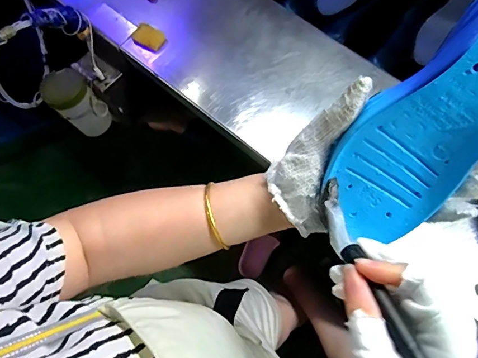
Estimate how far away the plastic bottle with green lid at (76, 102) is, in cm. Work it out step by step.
Endpoints: (48, 74), (108, 129)
Real size ≈ 15.4 cm
Size in the image = √((108 - 48)² + (129 - 74)²) = 81 px
Focal length ≈ 390 px
Depth = focal length · real size / size in the image = 390 · 15.4 / 81 = 74.1 cm
